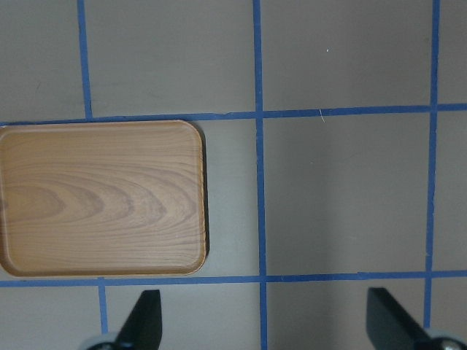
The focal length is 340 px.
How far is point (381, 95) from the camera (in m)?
0.471
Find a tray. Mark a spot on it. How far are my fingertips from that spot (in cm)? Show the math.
Where the fingertips would meet: pixel (261, 297), depth ≈ 16.0 cm
Tray: pixel (103, 198), depth ≈ 49.6 cm
Forward = object depth − fingertip depth = 49.6 − 16.0 = 33.6 cm
Right of the fingertips ≈ -20.8 cm
Down from the fingertips ≈ -2.3 cm
Total distance = √(forward² + right² + down²) = √(33.6² + (-20.8)² + (-2.3)²) = 39.6 cm
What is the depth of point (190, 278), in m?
0.506
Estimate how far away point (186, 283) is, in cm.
50.7
